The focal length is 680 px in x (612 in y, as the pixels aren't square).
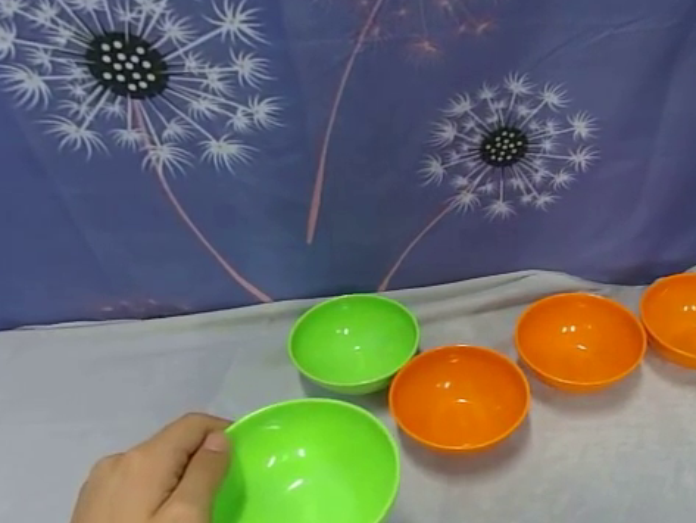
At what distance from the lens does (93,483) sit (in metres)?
0.36

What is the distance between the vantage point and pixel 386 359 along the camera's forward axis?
622mm

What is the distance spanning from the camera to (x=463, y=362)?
0.57 m

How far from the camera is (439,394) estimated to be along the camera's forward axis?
0.56 metres

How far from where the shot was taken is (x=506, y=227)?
25.12 inches

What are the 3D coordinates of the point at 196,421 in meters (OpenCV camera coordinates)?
(-0.083, 0.098, 0.388)

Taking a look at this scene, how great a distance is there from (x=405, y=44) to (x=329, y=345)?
278 mm

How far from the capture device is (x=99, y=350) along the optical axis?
27.62 inches

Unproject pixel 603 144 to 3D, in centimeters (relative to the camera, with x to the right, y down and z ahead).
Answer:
(21.2, -11.0, 56.5)

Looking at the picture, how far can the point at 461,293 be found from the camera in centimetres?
67.5

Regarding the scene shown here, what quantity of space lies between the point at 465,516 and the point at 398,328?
19.9 centimetres

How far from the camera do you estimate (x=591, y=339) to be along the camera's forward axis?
0.59m

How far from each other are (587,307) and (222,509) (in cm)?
36.5

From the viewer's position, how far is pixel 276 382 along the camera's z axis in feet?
2.07

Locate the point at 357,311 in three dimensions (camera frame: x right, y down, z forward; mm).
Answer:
(9, 49, 620)
